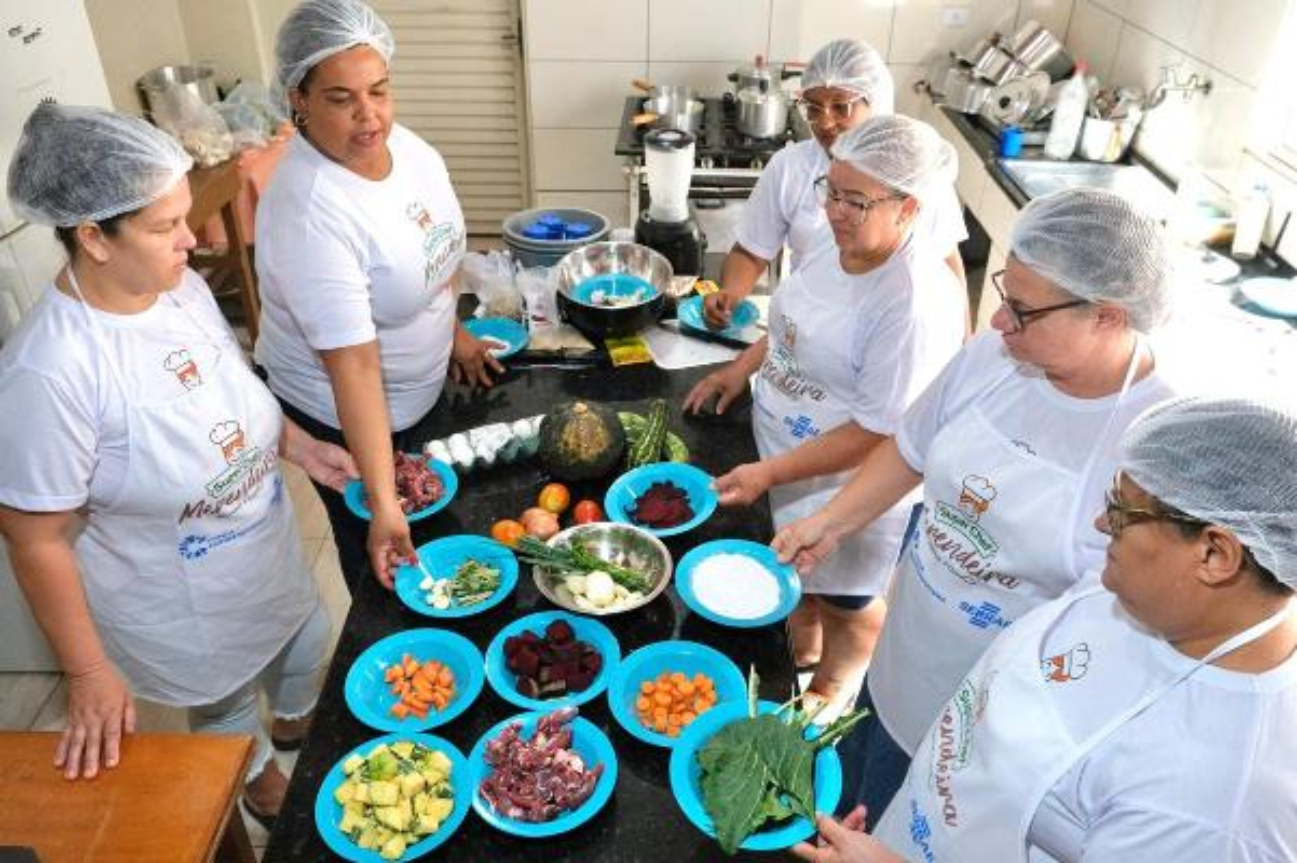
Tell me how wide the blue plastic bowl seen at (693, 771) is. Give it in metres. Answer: Maybe 0.2 metres.
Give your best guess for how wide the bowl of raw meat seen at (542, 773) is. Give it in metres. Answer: That'd be about 0.2 metres.
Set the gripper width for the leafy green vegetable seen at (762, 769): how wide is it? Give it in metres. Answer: Roughly 0.2 metres.
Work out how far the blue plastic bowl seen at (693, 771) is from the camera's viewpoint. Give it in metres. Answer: Approximately 1.7 metres.
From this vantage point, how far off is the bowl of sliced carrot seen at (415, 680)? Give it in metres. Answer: 1.8 metres, roughly.
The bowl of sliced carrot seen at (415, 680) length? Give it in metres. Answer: Best guess, 0.2 metres.
